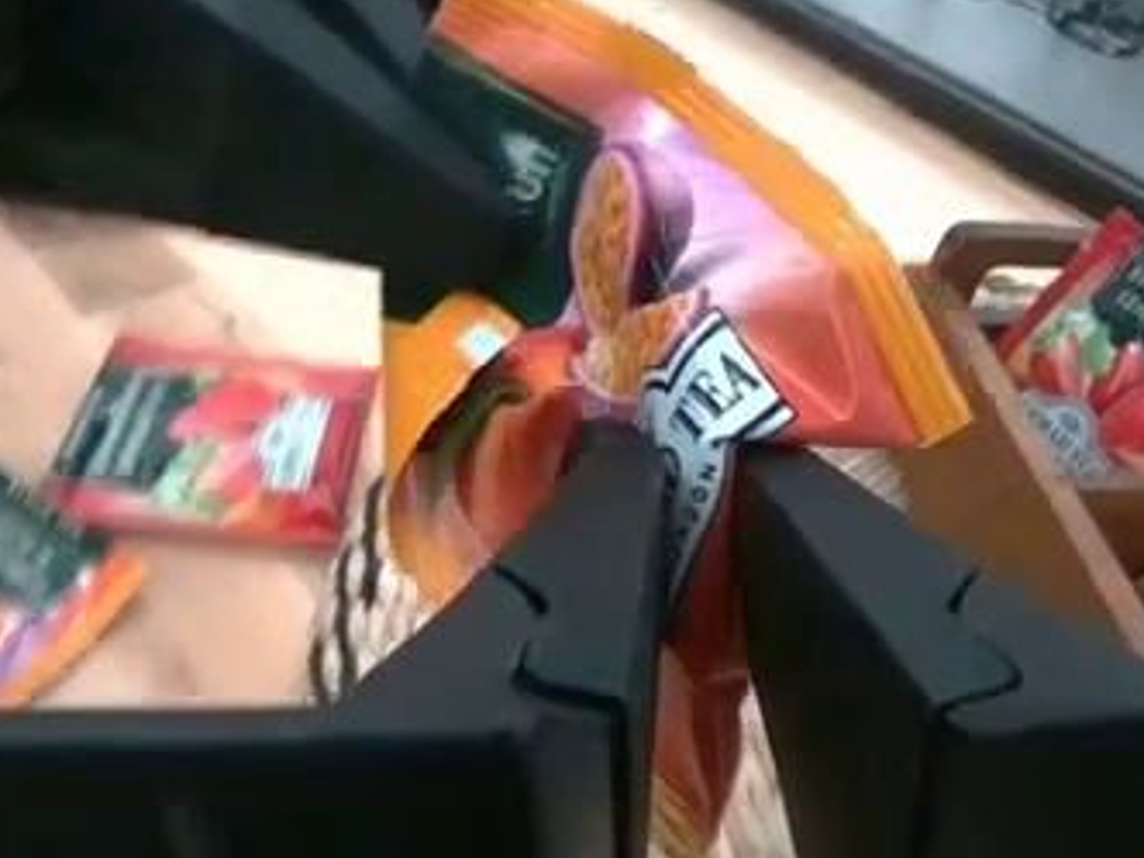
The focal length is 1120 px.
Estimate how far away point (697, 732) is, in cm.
10.0
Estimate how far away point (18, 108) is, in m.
0.136
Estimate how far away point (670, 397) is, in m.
0.101
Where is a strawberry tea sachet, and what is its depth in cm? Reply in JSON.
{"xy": [211, 446], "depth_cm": 30.0}
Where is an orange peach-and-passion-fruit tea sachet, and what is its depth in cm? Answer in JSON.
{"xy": [708, 318], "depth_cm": 10.2}
